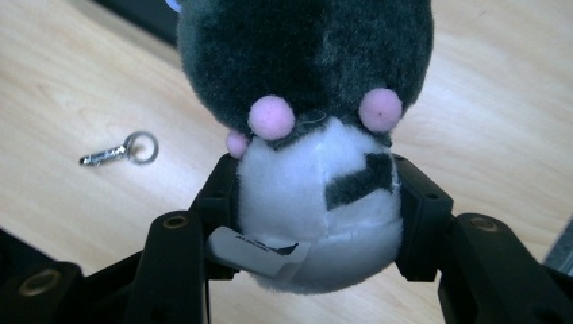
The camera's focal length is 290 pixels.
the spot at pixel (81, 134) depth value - 27 cm
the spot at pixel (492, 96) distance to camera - 25 cm
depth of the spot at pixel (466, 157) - 25 cm
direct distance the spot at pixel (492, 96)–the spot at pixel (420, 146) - 7 cm
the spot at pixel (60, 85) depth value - 27 cm
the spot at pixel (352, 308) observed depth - 27 cm
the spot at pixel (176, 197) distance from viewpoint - 27 cm
